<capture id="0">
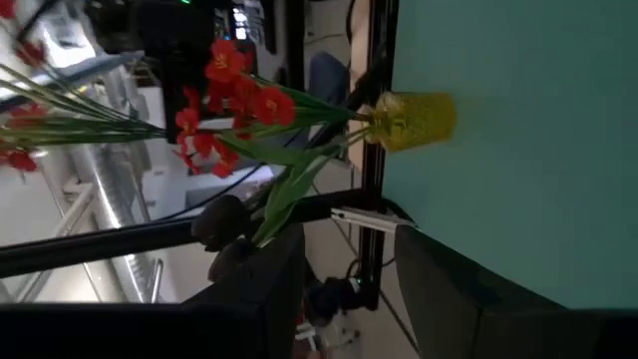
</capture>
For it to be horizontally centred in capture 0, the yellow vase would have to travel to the left.
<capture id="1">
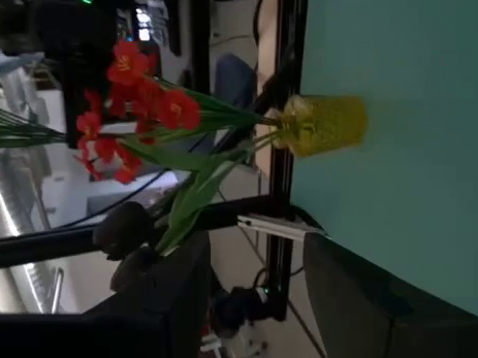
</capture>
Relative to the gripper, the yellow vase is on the right.
